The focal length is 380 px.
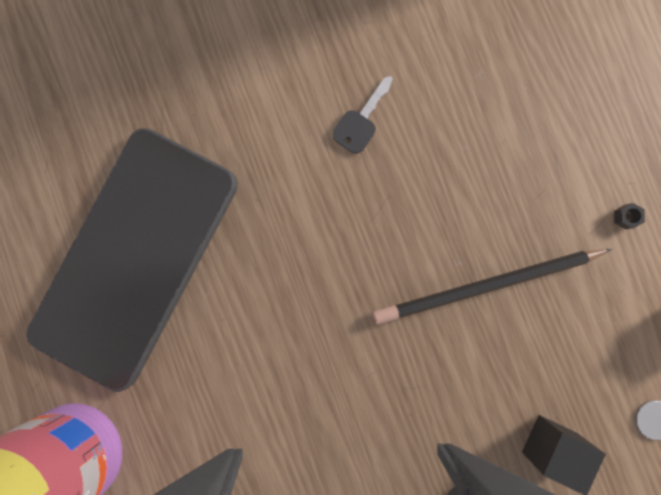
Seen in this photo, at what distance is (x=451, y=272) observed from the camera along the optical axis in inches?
8.84

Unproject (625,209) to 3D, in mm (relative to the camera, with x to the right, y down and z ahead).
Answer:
(168, -22, 216)

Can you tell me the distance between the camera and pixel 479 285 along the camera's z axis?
21.7 cm

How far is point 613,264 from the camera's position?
0.222m

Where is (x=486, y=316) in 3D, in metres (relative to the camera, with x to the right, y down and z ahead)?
(0.091, 0.041, 0.223)

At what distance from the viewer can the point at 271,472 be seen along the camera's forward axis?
22.4 centimetres

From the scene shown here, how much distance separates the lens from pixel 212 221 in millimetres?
221

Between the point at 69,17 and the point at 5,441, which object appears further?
the point at 69,17

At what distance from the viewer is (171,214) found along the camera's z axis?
0.728 ft

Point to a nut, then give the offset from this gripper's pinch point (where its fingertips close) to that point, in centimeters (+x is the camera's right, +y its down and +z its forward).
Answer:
(635, 213), offset (17.2, -9.4, 8.0)

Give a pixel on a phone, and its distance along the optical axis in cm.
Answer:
[132, 259], 22.2 cm

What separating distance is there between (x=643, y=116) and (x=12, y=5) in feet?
1.278

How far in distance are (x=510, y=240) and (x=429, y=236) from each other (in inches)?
1.88

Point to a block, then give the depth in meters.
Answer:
(563, 455), 0.196 meters

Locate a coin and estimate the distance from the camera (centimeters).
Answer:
(650, 419), 21.7 centimeters

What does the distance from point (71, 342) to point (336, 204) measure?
17.4 centimetres

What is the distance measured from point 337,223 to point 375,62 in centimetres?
10.0

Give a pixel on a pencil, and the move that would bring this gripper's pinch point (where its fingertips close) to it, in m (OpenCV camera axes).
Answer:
(486,285), offset (0.085, -0.053, 0.077)

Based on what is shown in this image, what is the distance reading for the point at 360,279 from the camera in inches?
8.90

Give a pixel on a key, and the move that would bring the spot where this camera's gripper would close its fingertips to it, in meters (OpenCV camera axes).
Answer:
[359,123], offset (0.014, -0.148, 0.087)

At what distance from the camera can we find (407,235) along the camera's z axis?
0.741 ft

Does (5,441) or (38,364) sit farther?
(38,364)
